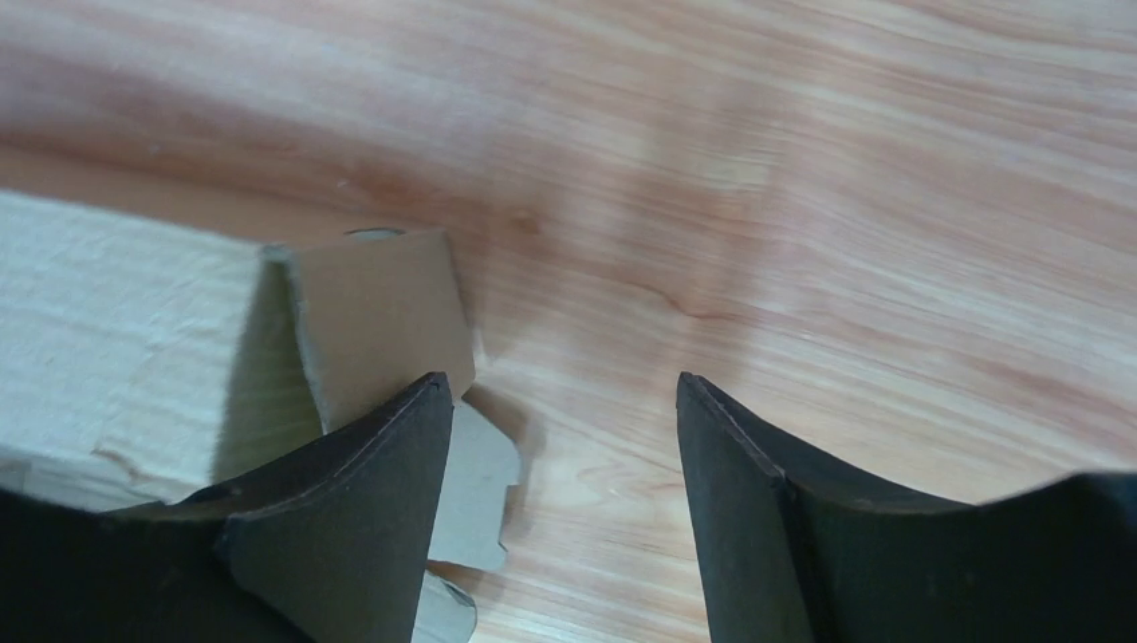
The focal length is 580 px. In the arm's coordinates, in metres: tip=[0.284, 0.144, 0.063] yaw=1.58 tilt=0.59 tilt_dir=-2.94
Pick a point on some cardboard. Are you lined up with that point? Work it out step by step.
Cardboard: at (223, 315)
Where the gripper would land: (566, 328)
Offset right in the picture ≈ -0.049 m
Offset up in the picture ≈ 0.031 m
Picture right, in the arm's axes = (cos(yaw), sin(yaw)) = (cos(1.58), sin(1.58)) = (-0.009, 1.000)
Picture up, in the arm's axes = (-sin(yaw), cos(yaw)) = (-1.000, -0.009)
Move = offset right · picture right + offset up · picture up = -0.049 · (-0.009, 1.000) + 0.031 · (-1.000, -0.009) = (-0.031, -0.049) m
Target = tip + move = (0.284, 0.144) + (-0.031, -0.049) = (0.253, 0.095) m
Length of the move = √((-0.031)² + (-0.049)²) = 0.058 m
Lined up (within 0.02 m)? 0.058 ≥ 0.02, so no
